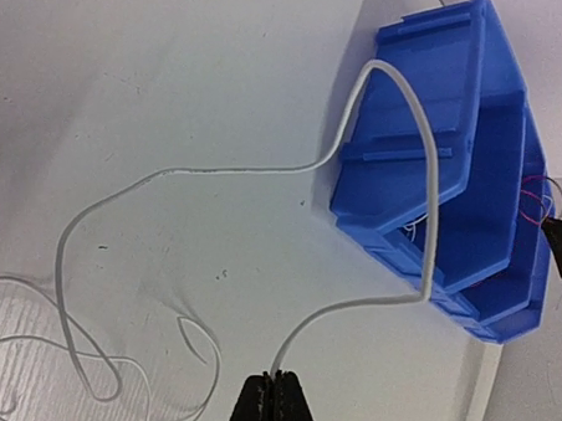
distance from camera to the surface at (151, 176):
22 cm
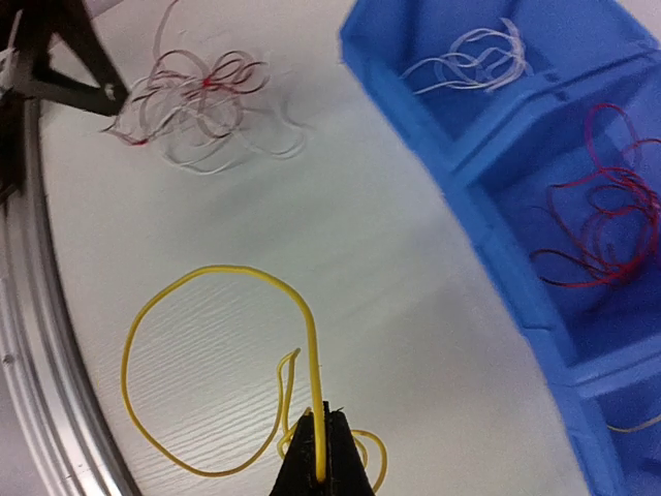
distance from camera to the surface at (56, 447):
21 cm
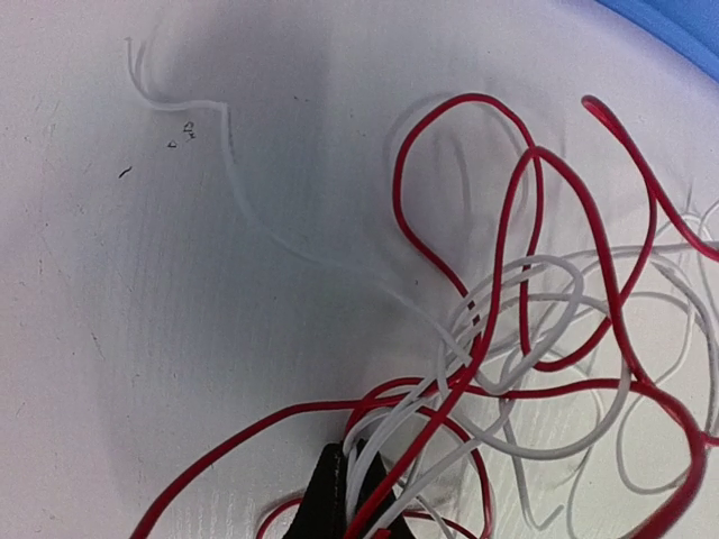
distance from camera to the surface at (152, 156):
9 cm
